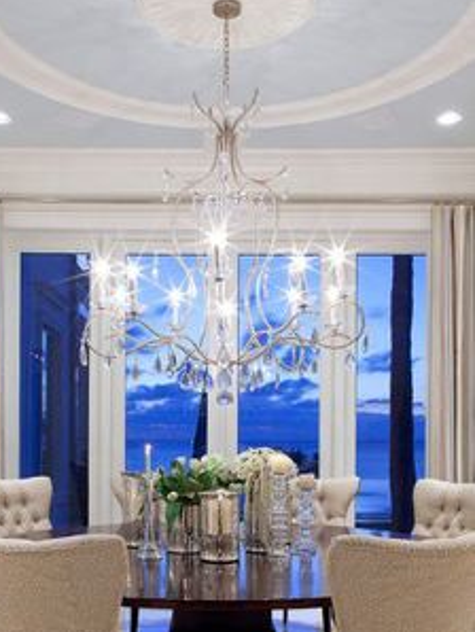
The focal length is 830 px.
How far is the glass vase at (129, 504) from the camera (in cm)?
346.5
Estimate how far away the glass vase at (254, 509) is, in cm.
332.0
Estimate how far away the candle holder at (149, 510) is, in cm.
330.7
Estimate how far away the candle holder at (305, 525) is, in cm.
349.0
